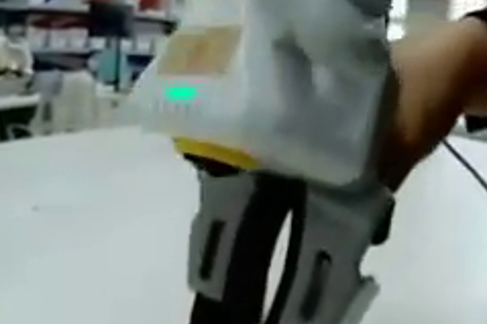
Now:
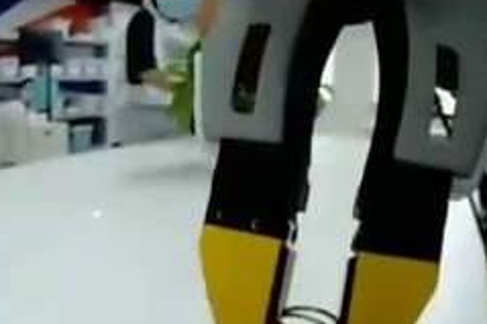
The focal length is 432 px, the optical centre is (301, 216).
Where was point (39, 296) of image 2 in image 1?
[111, 252]
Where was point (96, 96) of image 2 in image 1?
hidden
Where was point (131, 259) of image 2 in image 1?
hidden
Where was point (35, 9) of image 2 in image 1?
out of view
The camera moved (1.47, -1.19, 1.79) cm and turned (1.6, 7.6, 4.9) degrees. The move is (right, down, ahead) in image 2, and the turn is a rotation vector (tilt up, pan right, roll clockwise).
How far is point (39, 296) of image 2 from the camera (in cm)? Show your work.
In image 1: (111, 252)
Lens distortion: too large to triangulate
Estimated depth ~ 36.9 cm
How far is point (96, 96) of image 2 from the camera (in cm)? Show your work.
In image 1: hidden, so can't triangulate
Estimated depth ~ 426.9 cm
